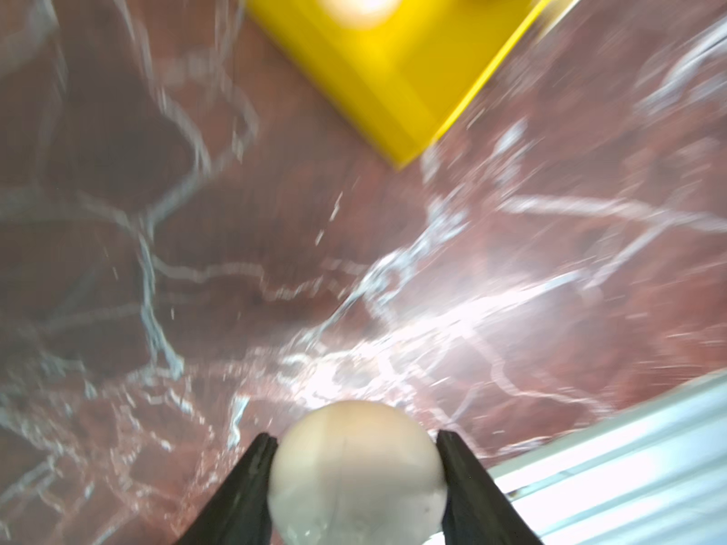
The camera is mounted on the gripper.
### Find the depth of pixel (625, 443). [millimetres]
approx. 195mm

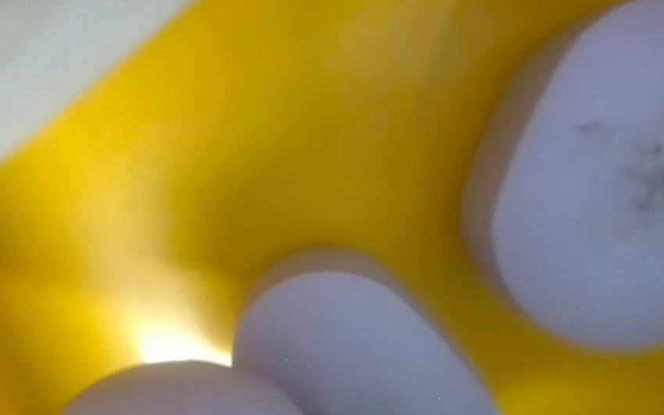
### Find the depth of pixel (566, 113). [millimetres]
approx. 108mm

